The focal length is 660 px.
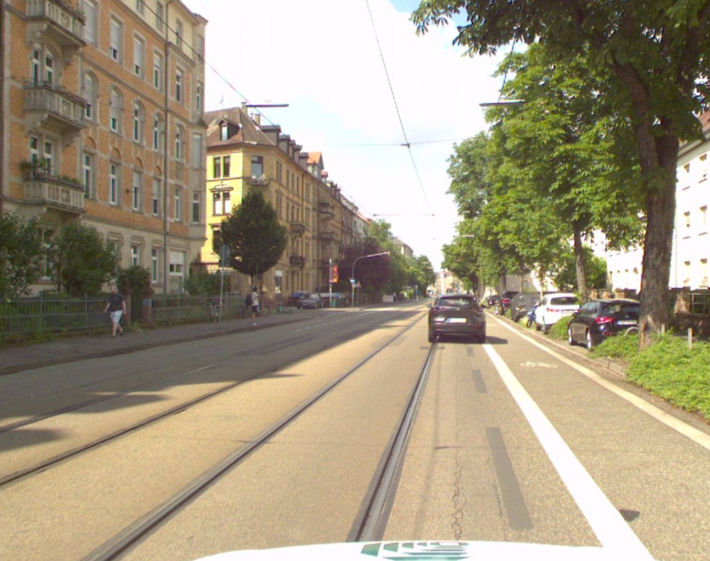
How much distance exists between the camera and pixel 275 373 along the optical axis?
12.4 meters

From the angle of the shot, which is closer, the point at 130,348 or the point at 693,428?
the point at 693,428

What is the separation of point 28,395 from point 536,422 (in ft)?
24.2

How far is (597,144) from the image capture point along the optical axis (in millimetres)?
21555

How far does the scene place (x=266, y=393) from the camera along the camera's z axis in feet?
33.1

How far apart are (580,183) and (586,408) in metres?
14.0

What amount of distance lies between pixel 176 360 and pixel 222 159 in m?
52.4

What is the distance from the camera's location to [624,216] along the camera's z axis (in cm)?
1974

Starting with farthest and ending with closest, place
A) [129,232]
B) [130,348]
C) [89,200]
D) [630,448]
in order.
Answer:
[129,232]
[89,200]
[130,348]
[630,448]

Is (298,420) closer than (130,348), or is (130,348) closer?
(298,420)

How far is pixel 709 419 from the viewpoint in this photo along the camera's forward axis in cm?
774

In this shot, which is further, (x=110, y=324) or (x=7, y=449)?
(x=110, y=324)

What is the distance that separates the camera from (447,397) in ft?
30.8

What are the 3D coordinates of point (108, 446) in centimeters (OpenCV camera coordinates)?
(-239, 162, 669)

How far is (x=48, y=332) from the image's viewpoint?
1984 centimetres

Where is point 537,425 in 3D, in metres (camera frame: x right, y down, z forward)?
(2.11, 1.64, 7.38)

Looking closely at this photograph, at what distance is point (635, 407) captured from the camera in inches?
343

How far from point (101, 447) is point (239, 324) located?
24.9 m

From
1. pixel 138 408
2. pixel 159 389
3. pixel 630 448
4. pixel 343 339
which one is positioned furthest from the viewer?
pixel 343 339

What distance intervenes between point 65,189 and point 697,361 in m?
27.1

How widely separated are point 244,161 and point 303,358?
51186 mm

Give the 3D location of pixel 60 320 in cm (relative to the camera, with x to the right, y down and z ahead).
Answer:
(-883, 121, 2086)

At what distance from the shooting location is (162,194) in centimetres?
4129
